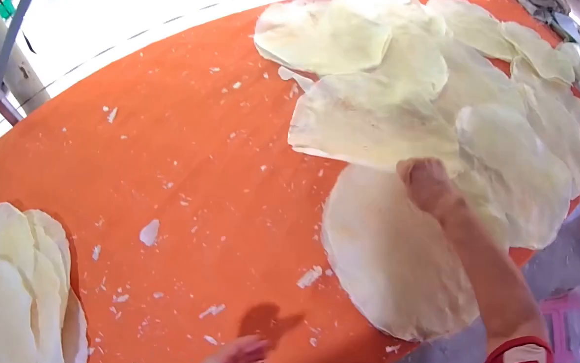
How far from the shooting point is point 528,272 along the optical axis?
1.269 meters

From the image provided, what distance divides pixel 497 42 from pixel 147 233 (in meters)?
1.205

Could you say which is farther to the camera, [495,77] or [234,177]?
[495,77]

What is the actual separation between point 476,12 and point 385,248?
1081mm

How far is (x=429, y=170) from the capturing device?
1.306ft

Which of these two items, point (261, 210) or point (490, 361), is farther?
point (261, 210)

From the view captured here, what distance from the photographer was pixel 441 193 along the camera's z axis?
38.0cm

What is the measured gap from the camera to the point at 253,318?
0.455 meters

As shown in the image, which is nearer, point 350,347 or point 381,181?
point 350,347

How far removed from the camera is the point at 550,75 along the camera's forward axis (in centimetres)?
75.8

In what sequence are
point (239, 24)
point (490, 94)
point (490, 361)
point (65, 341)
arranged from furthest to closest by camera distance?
point (239, 24) > point (490, 94) > point (65, 341) > point (490, 361)

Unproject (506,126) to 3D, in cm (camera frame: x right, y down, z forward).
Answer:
(55.1, -15.0, 62.0)

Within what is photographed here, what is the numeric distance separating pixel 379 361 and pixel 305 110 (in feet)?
1.665

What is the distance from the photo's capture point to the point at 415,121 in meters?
0.627

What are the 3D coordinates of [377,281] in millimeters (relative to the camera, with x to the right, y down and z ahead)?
(147, 167, 473)

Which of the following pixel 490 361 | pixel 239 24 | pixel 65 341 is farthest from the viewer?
pixel 239 24

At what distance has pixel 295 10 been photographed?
0.824m

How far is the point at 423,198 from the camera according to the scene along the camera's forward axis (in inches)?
15.46

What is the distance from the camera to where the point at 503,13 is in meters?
0.947

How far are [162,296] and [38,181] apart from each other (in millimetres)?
485

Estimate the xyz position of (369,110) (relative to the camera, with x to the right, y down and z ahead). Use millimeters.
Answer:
(173, -158, 637)

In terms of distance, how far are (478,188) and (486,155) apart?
0.332 ft

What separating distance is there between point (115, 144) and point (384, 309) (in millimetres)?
661
